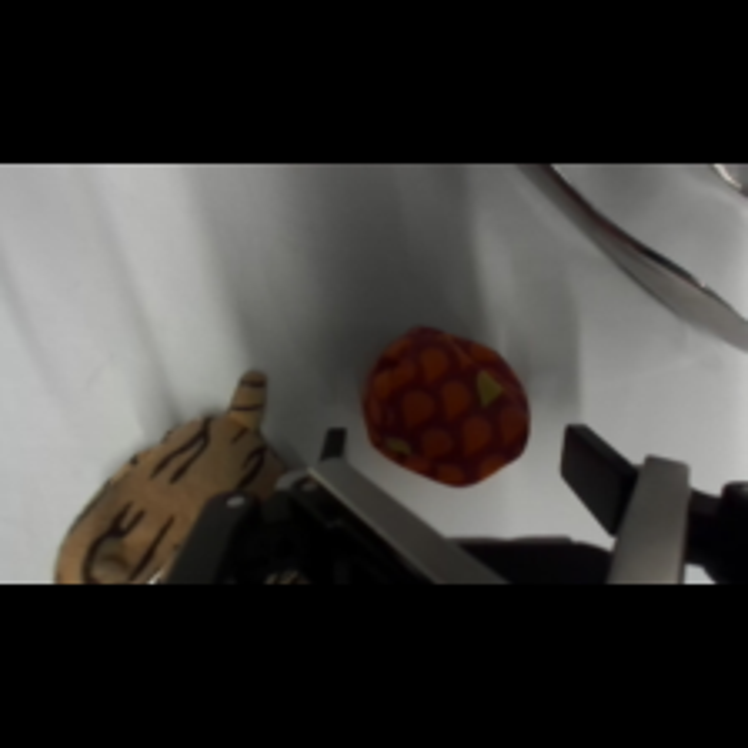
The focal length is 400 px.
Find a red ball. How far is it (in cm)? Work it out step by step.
Pixel: (445, 405)
Edge pixels: (371, 370), (523, 446)
Size in pixels = √((523 - 371)² + (446 - 370)²) = 170 px
Real size ≈ 6.5 cm
Distance from the camera = focal length × real size / size in pixels = 400 × 6.5 / 170 = 15.3 cm
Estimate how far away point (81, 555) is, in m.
0.115
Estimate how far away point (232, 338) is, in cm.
17.7
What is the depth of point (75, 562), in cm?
11.4
